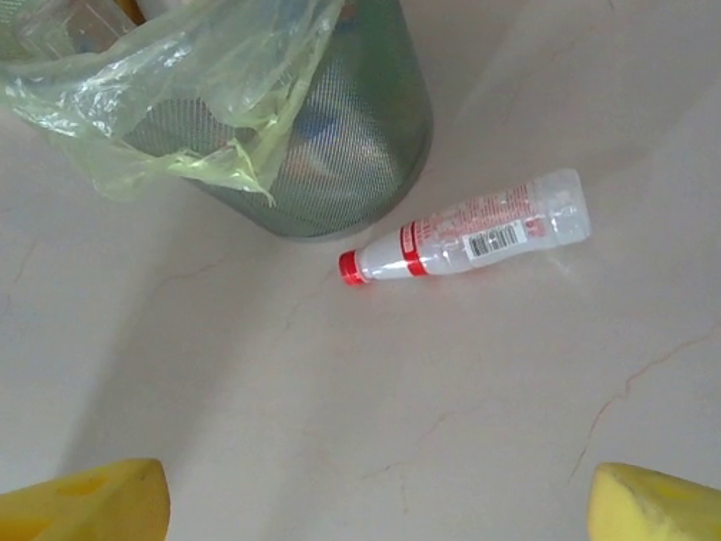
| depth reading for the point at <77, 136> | 11.7 inches. |
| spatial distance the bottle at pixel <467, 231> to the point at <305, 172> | 5.1 inches. |
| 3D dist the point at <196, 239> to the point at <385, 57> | 11.4 inches. |
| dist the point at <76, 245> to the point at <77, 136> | 15.6 inches. |
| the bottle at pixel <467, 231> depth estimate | 16.8 inches. |
